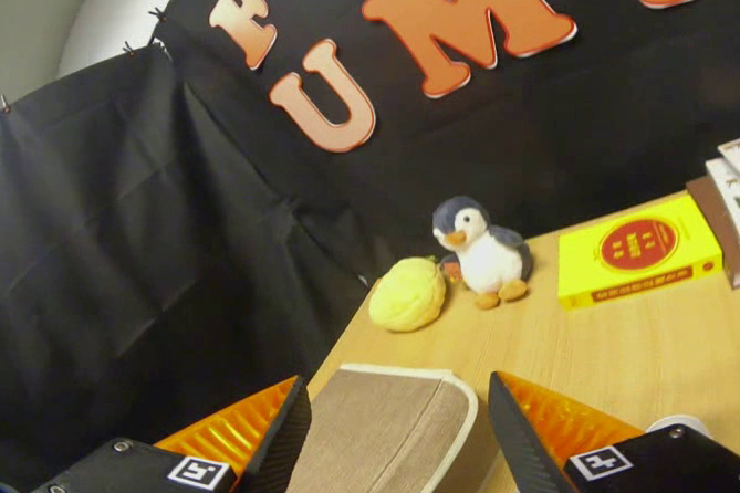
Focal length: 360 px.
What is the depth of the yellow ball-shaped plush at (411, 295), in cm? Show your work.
Actual size ~ 13.5 cm
Edge pixels: (378, 282), (440, 307)
Size in the image = sqrt((440 - 378)**2 + (307 - 282)**2) = 67 px
Depth = focal length * actual size / size in the image = 360 * 13.5 / 67 = 72.5 cm
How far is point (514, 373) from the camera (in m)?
0.474
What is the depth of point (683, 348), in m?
0.319
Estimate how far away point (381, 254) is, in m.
1.204
